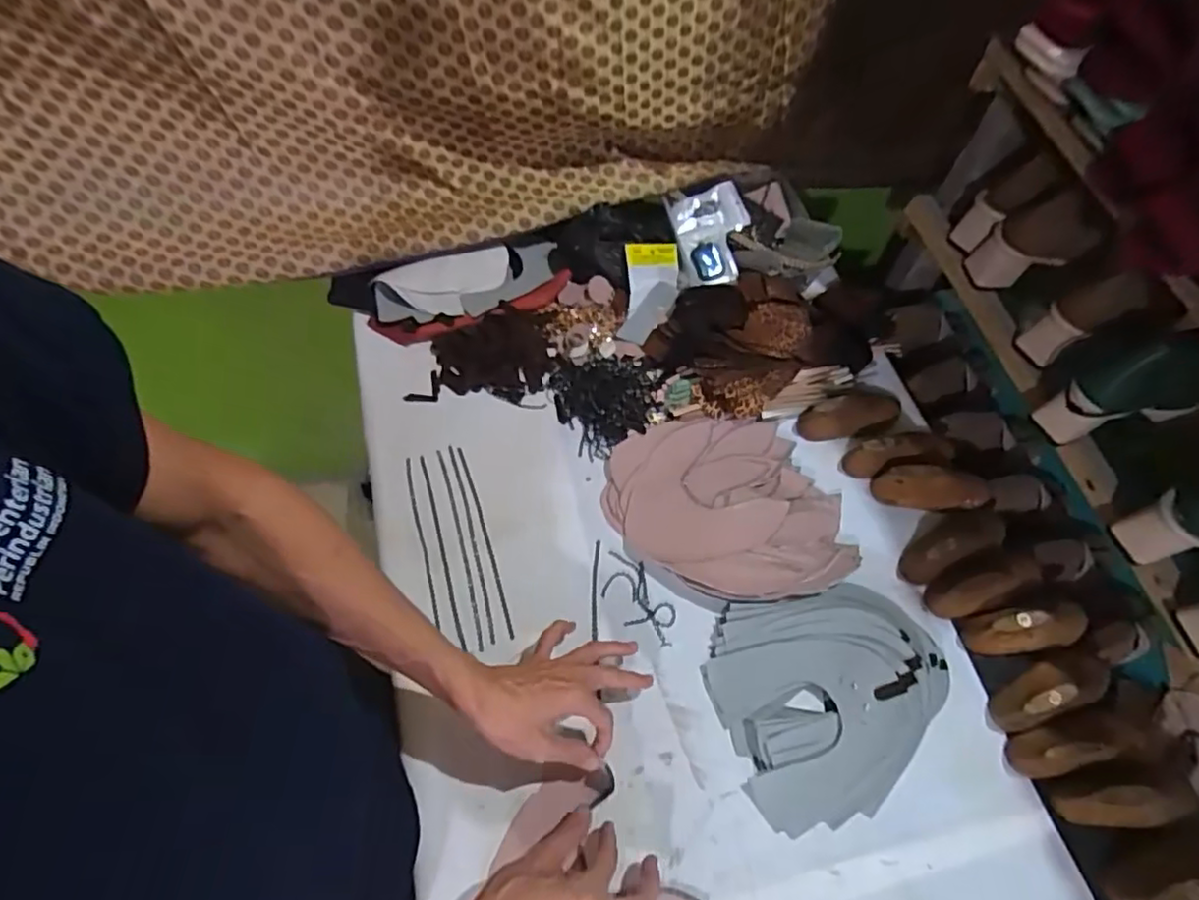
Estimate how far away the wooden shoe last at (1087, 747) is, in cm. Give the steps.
Edges: (1014, 771), (1151, 728)
Actual size ≈ 13.7 cm
Size in pixels = √((1151 - 1014)² + (771 - 728)²) = 144 px
Focal length ≈ 620 px
Distance from the camera = focal length × actual size / size in pixels = 620 × 13.7 / 144 = 59.0 cm
